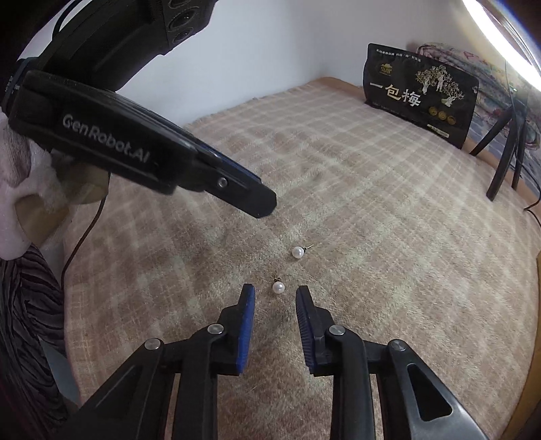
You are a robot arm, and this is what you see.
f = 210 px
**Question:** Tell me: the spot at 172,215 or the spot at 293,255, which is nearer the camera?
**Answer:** spot at 293,255

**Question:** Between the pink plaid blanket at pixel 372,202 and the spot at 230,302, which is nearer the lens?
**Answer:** spot at 230,302

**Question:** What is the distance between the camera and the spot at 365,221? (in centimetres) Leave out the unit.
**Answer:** 16.4

